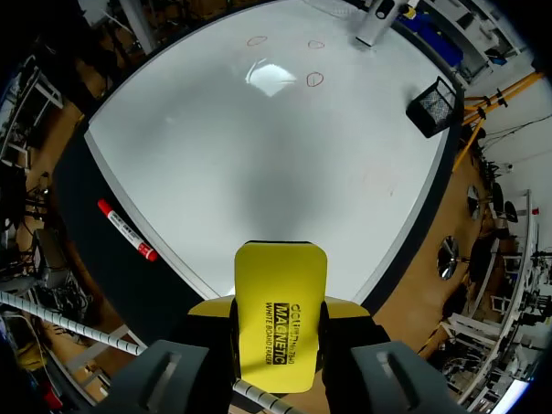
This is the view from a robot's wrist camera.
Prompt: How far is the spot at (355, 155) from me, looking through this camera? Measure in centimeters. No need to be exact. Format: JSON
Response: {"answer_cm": 25}

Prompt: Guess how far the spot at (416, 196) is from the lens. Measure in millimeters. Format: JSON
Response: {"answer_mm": 259}

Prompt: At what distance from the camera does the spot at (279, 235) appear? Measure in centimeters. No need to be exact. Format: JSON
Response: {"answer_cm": 23}

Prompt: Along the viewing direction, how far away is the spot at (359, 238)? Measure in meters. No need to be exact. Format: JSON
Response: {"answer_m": 0.24}

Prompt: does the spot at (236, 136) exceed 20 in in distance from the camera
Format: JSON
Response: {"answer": false}

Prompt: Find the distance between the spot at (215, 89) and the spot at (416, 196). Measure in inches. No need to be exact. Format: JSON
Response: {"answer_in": 15}

